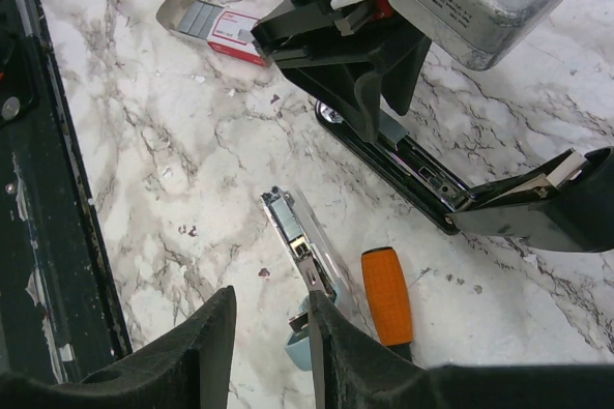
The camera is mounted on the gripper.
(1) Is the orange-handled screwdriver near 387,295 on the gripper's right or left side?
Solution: right
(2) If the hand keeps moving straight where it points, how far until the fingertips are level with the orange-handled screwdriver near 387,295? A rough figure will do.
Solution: 6 centimetres
